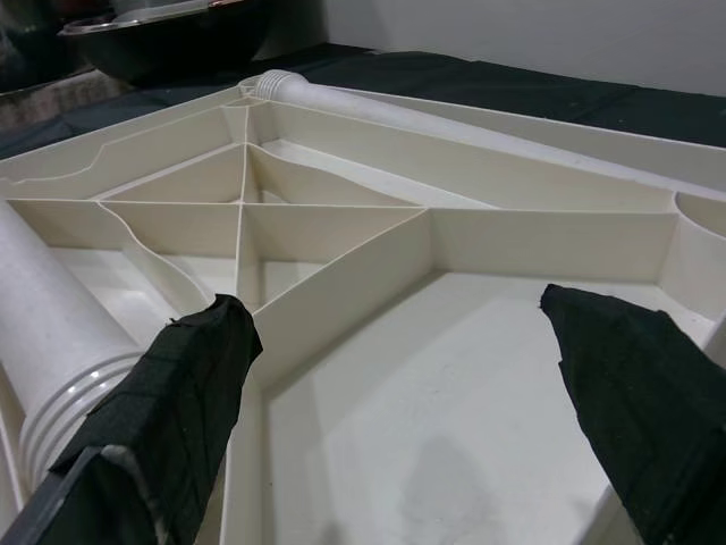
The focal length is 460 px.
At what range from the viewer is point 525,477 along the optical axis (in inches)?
5.41

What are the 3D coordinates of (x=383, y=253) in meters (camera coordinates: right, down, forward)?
(0.008, -0.007, 0.209)

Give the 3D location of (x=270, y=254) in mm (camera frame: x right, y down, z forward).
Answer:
(-51, -8, 243)

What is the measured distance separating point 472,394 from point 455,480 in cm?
3.4

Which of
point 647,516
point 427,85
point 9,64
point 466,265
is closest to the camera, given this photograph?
point 647,516

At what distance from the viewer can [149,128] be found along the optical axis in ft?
1.343

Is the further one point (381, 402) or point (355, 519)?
point (381, 402)

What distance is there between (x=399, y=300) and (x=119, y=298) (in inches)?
5.63

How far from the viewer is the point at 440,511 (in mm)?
133

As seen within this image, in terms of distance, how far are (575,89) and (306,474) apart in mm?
431

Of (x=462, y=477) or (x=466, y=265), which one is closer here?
(x=462, y=477)

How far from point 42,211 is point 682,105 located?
48.2cm

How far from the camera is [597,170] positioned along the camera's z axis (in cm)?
22.7

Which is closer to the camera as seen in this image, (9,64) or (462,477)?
(462,477)

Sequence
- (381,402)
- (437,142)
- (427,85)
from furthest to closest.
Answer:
1. (427,85)
2. (437,142)
3. (381,402)

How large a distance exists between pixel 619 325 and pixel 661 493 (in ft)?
0.080

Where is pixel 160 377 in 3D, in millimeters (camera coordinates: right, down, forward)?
(-30, 16, 67)

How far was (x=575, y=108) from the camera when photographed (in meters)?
0.388

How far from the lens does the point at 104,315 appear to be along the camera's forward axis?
0.170m

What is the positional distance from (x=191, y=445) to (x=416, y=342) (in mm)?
129

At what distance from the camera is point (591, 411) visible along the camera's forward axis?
0.082 meters

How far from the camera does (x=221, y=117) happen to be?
0.415m

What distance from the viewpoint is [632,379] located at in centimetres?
7.0
